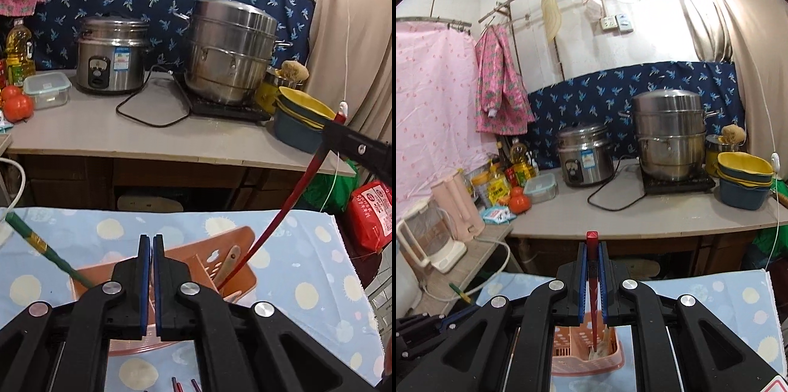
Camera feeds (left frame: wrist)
**Question:** Is pixel 171,109 further away from the camera than the dotted cloth at 305,299? True or false?
**Answer:** true

**Question:** Is pixel 203,22 further away from the camera than the green chopstick at 46,251? True or false?
**Answer:** true

**Question:** Is pixel 128,166 further away from the camera than pixel 229,276? True or false?
**Answer:** true

**Question:** Is pixel 181,361 further away from the camera than pixel 295,246? True or false?
**Answer:** false

**Question:** For this image, is pixel 325,136 less than 9.8 centimeters away from the camera? True or false?
**Answer:** false

**Question:** Can you estimate how far the dotted cloth at 305,299 is from the green chopstick at 46,251? No need to be exact.
**Answer:** 40 centimeters

